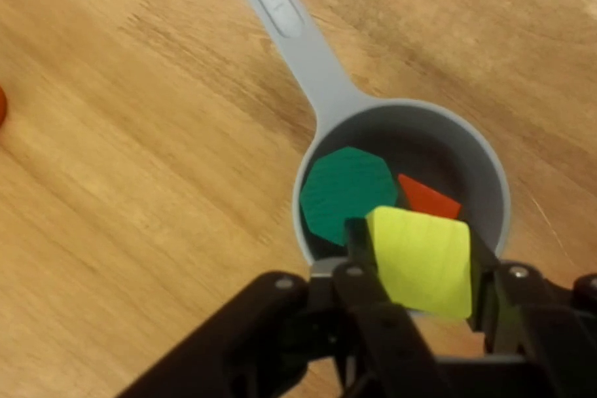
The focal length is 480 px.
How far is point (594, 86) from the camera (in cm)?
24.8
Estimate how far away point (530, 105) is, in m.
0.249
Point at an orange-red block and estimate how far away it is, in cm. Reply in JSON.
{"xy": [429, 201], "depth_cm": 21.0}
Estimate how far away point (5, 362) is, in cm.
25.0
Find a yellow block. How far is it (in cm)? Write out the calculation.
Position in the image: (420, 241)
Opposite edges: (418, 212), (420, 309)
Apparent span = √((420 - 418)² + (309 - 212)²) = 97 px
Actual span ≈ 2.9 cm
Depth = focal length · actual span / apparent span = 480 · 2.9 / 97 = 14.4 cm
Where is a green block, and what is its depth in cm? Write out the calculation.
Position in the image: (347, 187)
Opposite edges: (305, 221), (383, 160)
Apparent span = √((383 - 305)² + (221 - 160)²) = 99 px
Actual span ≈ 3.9 cm
Depth = focal length · actual span / apparent span = 480 · 3.9 / 99 = 18.9 cm
